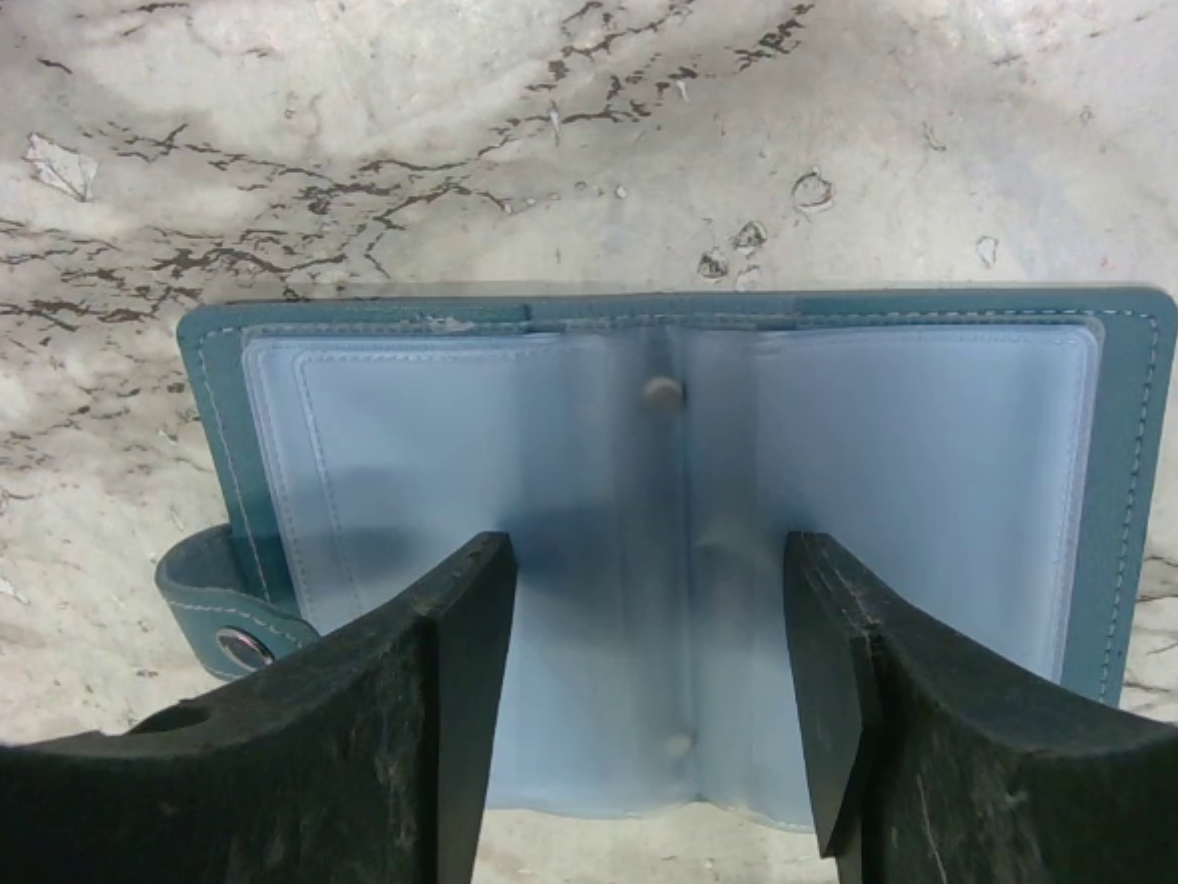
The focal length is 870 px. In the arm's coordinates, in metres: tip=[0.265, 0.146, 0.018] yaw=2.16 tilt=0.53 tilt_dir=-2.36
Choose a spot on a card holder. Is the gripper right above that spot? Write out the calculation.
Card holder: pixel (666, 468)
Where the gripper would land: (653, 536)
Offset right in the image ≈ 0.002 m
Offset up in the image ≈ 0.012 m
Image right, in the arm's axes = (cos(yaw), sin(yaw)) = (cos(2.16), sin(2.16)) = (-0.556, 0.831)
Image up, in the arm's axes = (-sin(yaw), cos(yaw)) = (-0.831, -0.556)
Move = offset right * image right + offset up * image up = 0.002 * (-0.556, 0.831) + 0.012 * (-0.831, -0.556) = (-0.011, -0.005) m
Target = tip + move = (0.265, 0.146) + (-0.011, -0.005) = (0.254, 0.141) m
Distance to move = sqrt((-0.011)^2 + (-0.005)^2) = 0.012 m
Lined up (within 0.02 m)? 0.012 < 0.02, so yes
